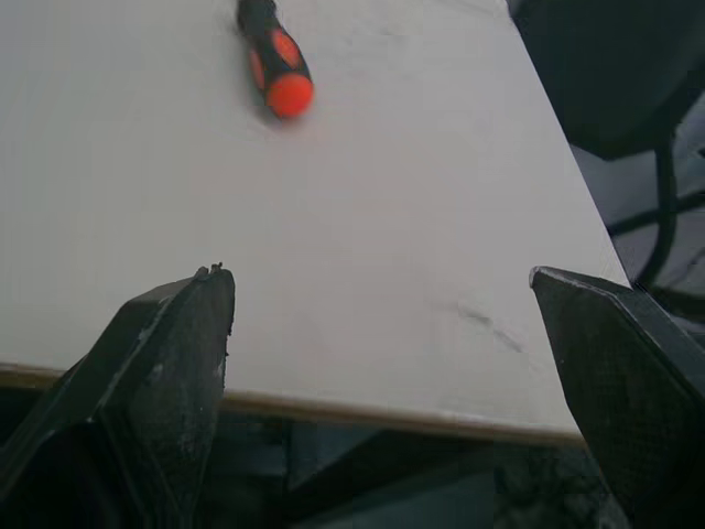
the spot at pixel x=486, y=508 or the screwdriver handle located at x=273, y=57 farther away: The spot at pixel x=486, y=508.
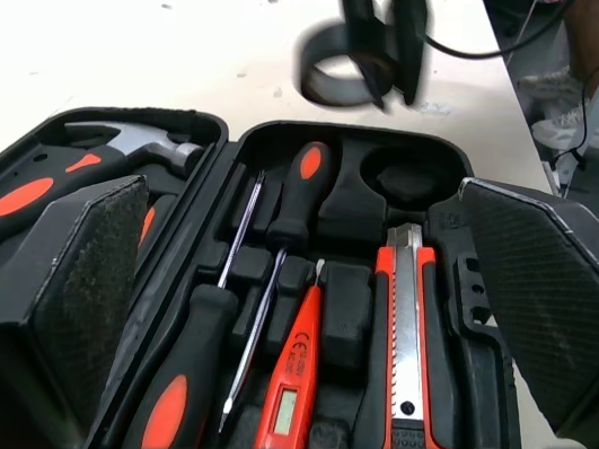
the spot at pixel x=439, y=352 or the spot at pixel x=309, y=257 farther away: The spot at pixel x=309, y=257.
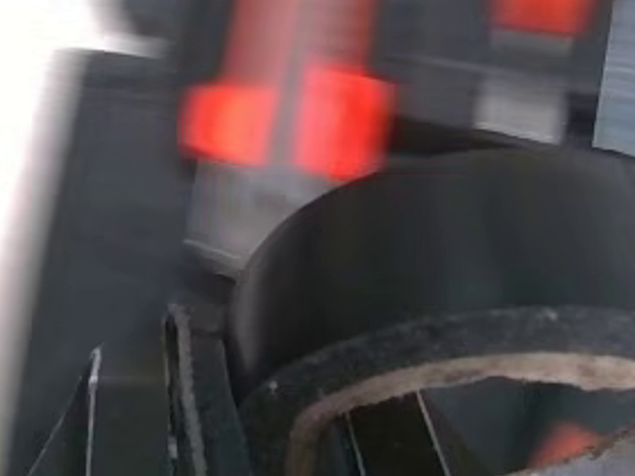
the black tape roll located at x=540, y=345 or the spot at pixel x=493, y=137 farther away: The spot at pixel x=493, y=137.
